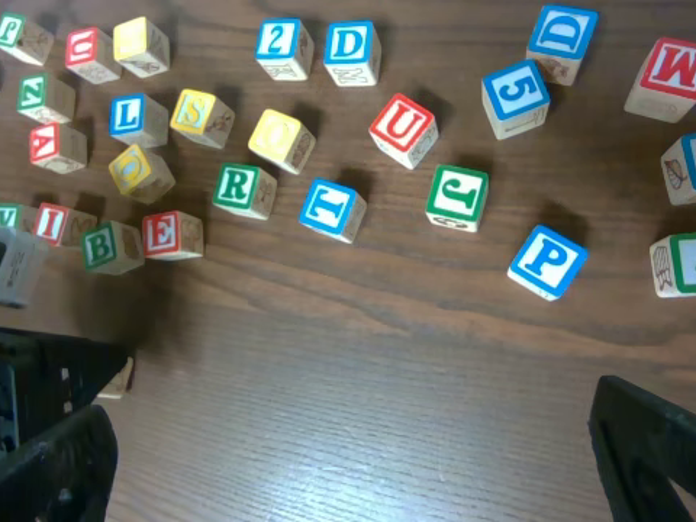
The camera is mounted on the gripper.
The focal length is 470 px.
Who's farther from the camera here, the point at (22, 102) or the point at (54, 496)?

The point at (22, 102)

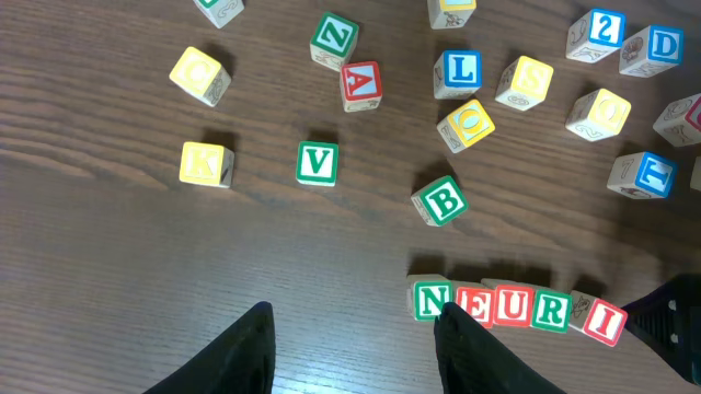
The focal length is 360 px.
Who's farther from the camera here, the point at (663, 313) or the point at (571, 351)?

The point at (571, 351)

